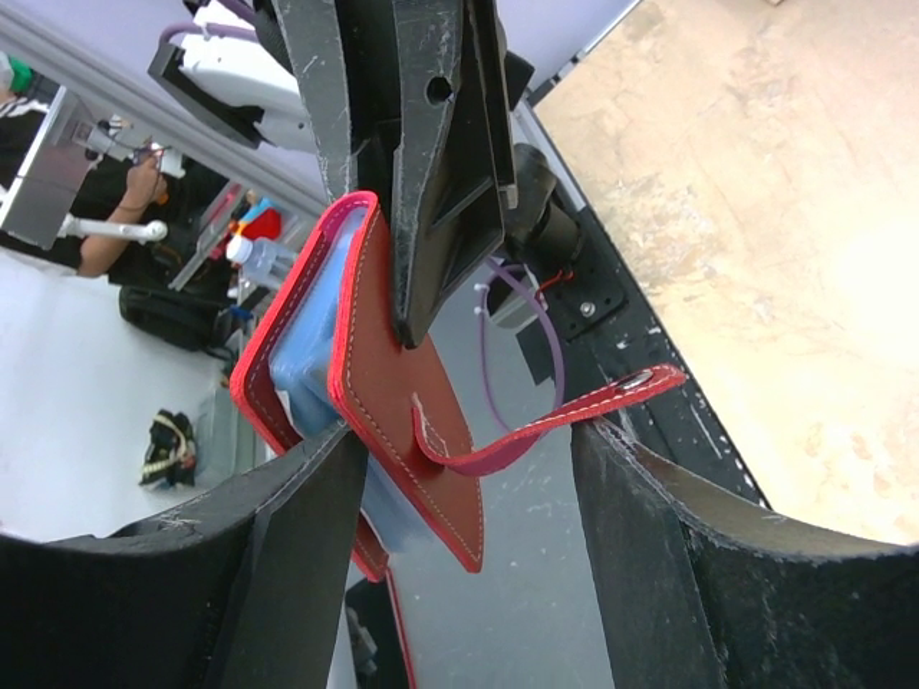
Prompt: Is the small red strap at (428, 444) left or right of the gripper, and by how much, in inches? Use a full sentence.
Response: The left/right gap between the gripper fingers and the small red strap at (428, 444) measures 0.4 in to the left.

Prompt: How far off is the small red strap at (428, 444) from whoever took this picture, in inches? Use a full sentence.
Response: The distance between the lens and the small red strap at (428, 444) is 6.4 in.

